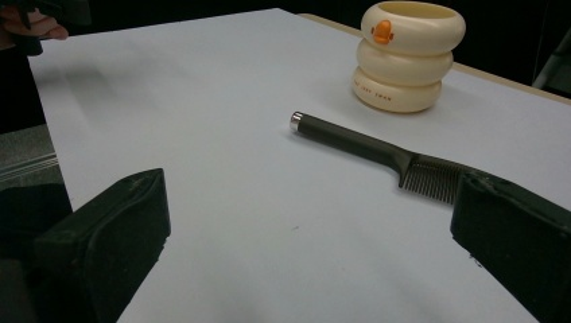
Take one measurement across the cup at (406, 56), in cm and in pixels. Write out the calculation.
Actual span ≈ 9.7 cm
Edges: (357, 49), (451, 63)
Span in pixels = √((451 − 357)² + (63 − 49)²) = 95 px
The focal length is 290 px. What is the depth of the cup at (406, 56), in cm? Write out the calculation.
Depth = focal length × actual span / span in pixels = 290 × 9.7 / 95 = 29.6 cm
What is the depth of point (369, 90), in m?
0.324
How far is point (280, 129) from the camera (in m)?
0.301
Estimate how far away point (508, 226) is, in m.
0.071
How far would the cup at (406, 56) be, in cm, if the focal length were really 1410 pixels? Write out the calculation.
Depth = focal length × actual span / span in pixels = 1410 × 9.7 / 95 = 144.0 cm
